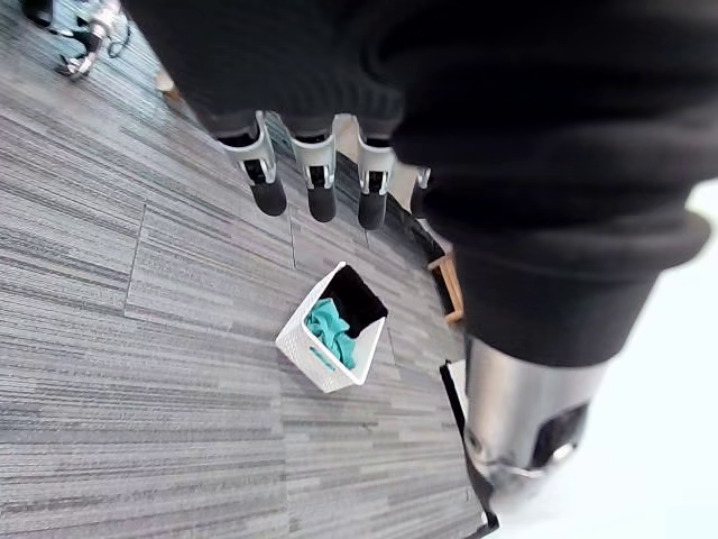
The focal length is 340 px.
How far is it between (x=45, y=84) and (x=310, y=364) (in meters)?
0.79

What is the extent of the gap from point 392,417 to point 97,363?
29.79 inches

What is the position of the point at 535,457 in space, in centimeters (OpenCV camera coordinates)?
(4.7, 5.0, 9.5)

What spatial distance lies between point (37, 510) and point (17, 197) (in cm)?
46.9

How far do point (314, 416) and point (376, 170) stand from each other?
75.2 cm

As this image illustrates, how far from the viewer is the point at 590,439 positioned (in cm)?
103.2

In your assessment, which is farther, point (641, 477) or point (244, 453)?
point (641, 477)

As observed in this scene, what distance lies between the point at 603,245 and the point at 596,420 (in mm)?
1253

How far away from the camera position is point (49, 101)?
0.66 meters

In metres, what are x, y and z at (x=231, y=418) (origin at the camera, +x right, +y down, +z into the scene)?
(-0.263, 0.267, 0.658)

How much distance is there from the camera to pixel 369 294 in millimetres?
1028

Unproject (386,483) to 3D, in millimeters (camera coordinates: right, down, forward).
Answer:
(50, 536, 897)

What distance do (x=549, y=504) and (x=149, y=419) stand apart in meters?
1.15

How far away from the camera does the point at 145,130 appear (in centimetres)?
80.2

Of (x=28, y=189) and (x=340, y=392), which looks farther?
(x=340, y=392)

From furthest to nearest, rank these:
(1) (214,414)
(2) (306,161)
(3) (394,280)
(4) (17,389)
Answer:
(3) (394,280) → (1) (214,414) → (4) (17,389) → (2) (306,161)

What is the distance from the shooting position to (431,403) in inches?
48.48

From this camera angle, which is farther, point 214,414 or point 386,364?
point 386,364

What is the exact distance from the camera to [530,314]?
0.228 feet

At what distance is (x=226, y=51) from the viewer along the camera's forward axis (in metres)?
0.07

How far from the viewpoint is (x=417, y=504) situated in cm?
94.9

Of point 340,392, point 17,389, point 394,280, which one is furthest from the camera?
point 394,280

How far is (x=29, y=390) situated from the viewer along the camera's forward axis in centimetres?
45.8
